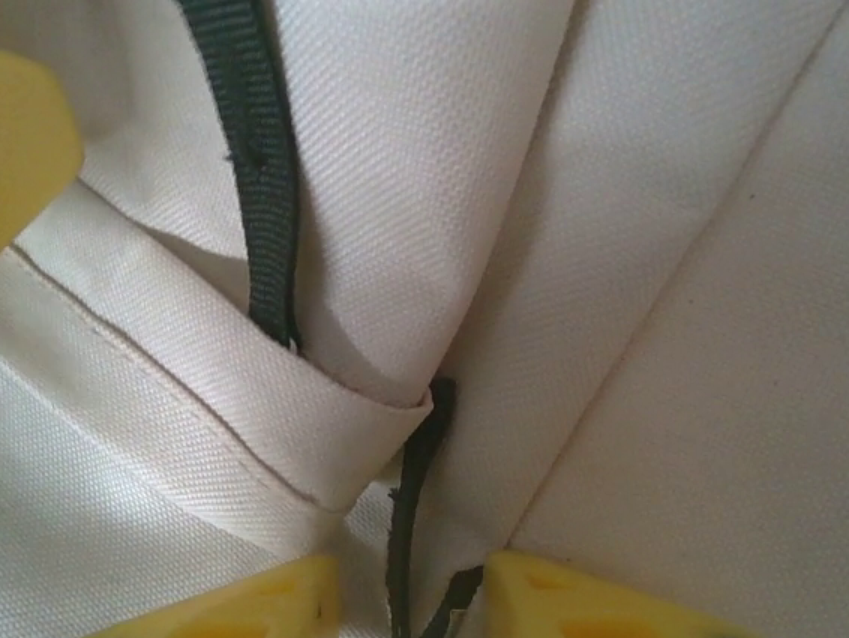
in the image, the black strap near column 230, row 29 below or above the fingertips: above
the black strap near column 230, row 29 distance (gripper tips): 8.1 cm
